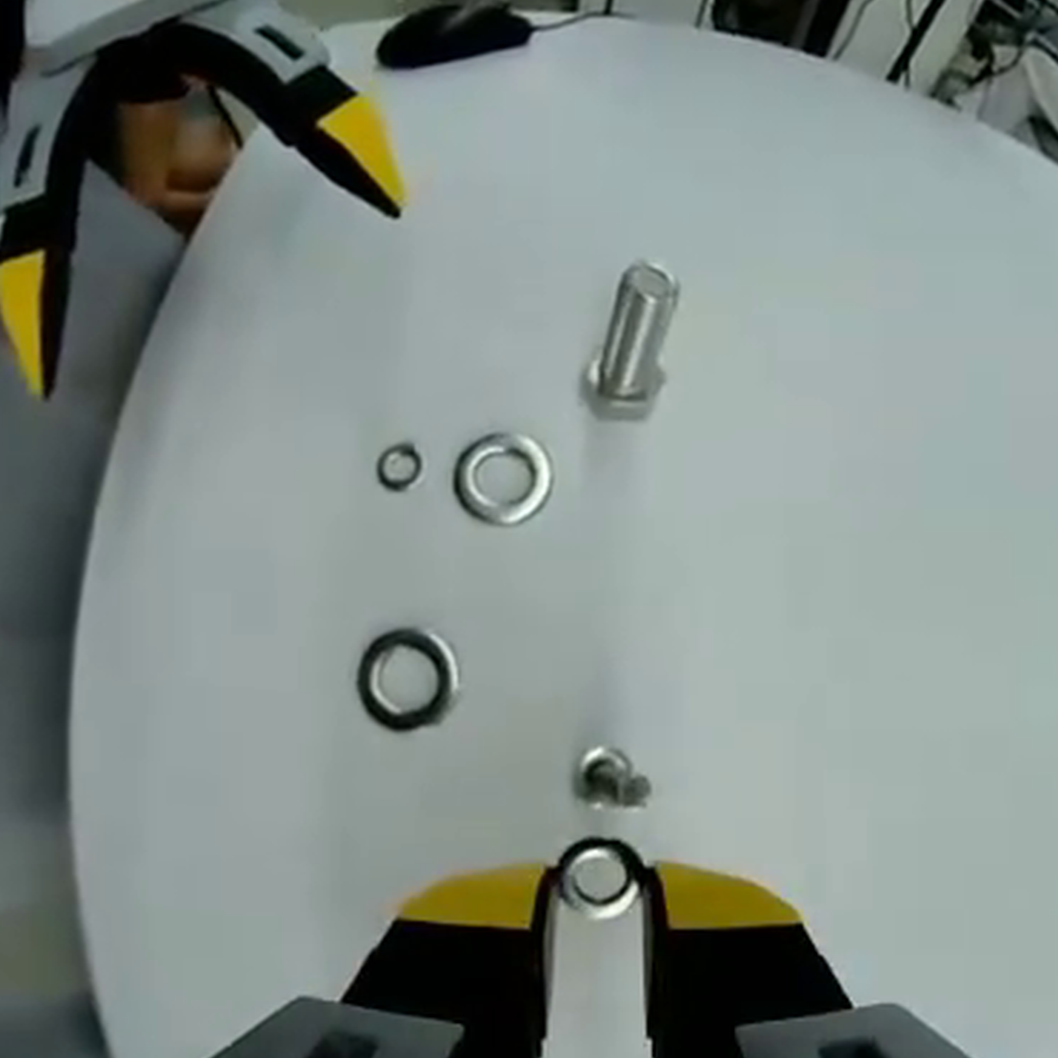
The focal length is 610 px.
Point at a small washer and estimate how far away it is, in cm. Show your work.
Location: (504, 444)
Endpoints: (456, 478), (550, 478)
Apparent size = 550 - 456 = 94 px
Real size ~ 3.6 cm
Distance = focal length * real size / apparent size = 610 * 3.6 / 94 = 23.4 cm
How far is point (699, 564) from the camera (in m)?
0.224
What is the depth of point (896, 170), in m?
0.302
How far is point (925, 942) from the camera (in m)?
0.198
